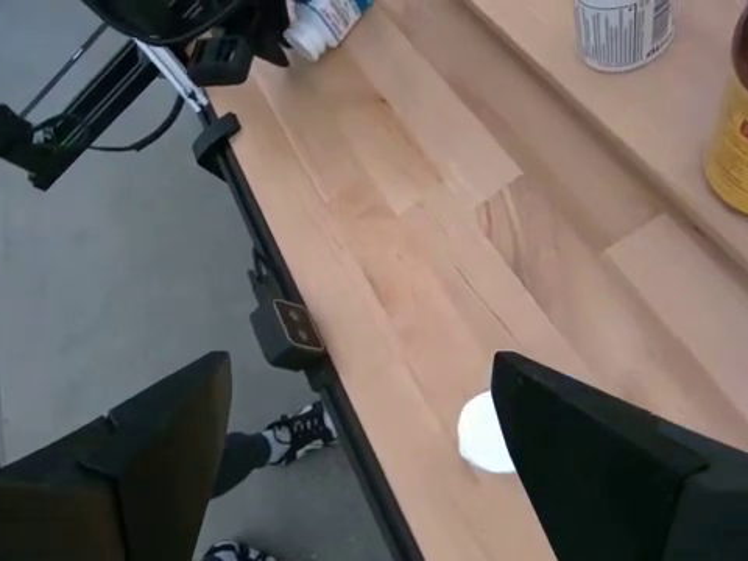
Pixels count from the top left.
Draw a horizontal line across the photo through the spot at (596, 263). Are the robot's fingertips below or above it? below
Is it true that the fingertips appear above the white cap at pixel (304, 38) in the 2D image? no
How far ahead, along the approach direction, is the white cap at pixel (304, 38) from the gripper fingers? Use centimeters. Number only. 43.4
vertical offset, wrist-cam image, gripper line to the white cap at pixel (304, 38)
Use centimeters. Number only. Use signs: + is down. -10.7
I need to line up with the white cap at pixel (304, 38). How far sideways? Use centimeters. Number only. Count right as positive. -2.7
